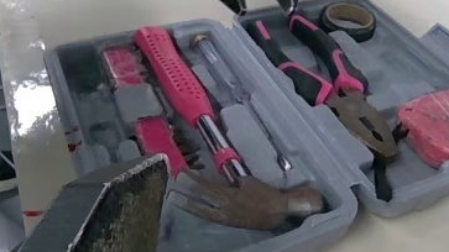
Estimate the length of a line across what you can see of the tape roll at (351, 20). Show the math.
True size ≈ 4.2 cm
Opposite edges: (322, 11), (375, 28)
Size in pixels = sqrt((375 - 322)^2 + (28 - 11)^2) = 56 px
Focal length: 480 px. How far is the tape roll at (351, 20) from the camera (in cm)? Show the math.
Distance = focal length * true size / size in pixels = 480 * 4.2 / 56 = 36.0 cm
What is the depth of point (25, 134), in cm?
27.7
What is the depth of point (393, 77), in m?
0.321
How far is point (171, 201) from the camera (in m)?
0.238
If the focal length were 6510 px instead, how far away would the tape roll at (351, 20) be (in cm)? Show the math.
Distance = focal length * true size / size in pixels = 6510 * 4.2 / 56 = 488.2 cm
